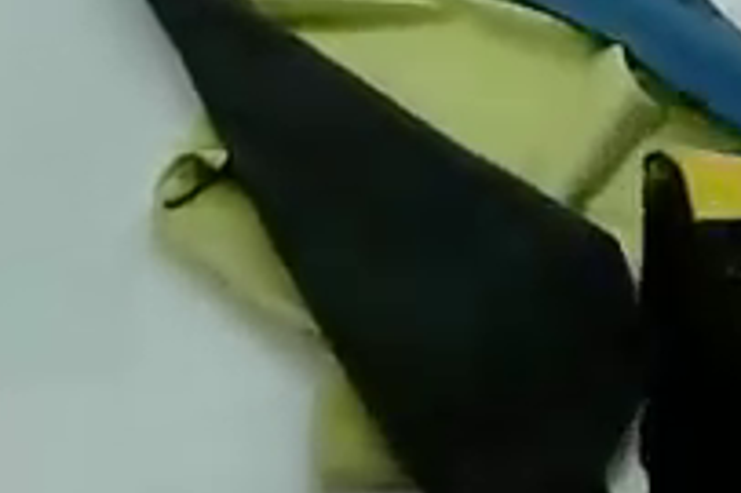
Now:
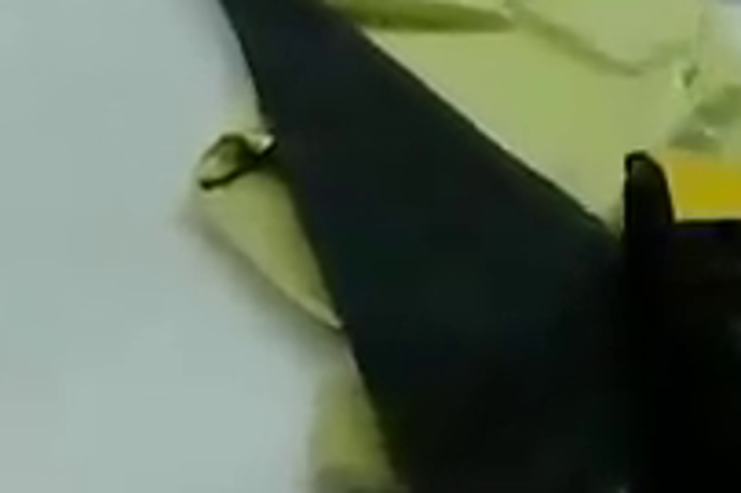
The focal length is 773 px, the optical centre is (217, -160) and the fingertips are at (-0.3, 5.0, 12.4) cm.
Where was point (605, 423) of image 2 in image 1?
[589, 398]
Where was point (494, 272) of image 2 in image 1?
[461, 263]
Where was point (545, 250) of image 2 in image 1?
[522, 242]
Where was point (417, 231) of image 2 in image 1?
[381, 231]
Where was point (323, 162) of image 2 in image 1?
[281, 172]
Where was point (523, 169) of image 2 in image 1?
[477, 160]
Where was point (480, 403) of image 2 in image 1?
[475, 394]
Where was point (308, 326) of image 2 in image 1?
[286, 333]
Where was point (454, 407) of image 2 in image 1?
[450, 399]
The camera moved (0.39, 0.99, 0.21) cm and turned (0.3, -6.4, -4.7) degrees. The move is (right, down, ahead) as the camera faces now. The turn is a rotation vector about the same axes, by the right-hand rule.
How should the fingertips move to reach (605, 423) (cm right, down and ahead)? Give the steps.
Same point in image 1: (589, 398)
Lens distortion: large, but it mostly cancels out here
Corrected for the turn = (589, 398) rotated by (-0.3, 6.4, 4.7) degrees = (652, 472)
Shift in y = 472 - 423 = 49 px
Pixels from centre = 472 - (-160) = 632 px
Depth = (focal length * move down - pixels from centre * move ahead) / shift = (773 * 0.99 - 632 * 0.21) / 49 = (765.27 - 132.72) / 49 = 632.55 / 49 = 12.9 cm
Right of the camera ~ 9.4 cm
Down from the camera ~ 14.2 cm
Offset = (right, down, depth) - fingertips = (9.4, 14.2, 12.9) - (-0.3, 5.0, 12.4) = (9.7, 9.2, 0.5) cm
Is that point where the fingertips would close? no
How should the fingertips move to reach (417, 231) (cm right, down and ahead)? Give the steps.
Same point in image 1: (381, 231)
Lens distortion: large, but it mostly cancels out here
Corrected for the turn = (381, 231) rotated by (-0.3, 6.4, 4.7) degrees = (440, 263)
Shift in y = 263 - 231 = 32 px
Pixels from centre = 263 - (-160) = 423 px
Depth = (focal length * move down - pixels from centre * move ahead) / shift = (773 * 0.99 - 423 * 0.21) / 32 = (765.27 - 88.83) / 32 = 676.44 / 32 = 21.1 cm
Right of the camera ~ 6.2 cm
Down from the camera ~ 12.1 cm
Offset = (right, down, depth) - fingertips = (6.2, 12.1, 21.1) - (-0.3, 5.0, 12.4) = (6.5, 7.1, 8.7) cm
Is that point where the fingertips would close? no
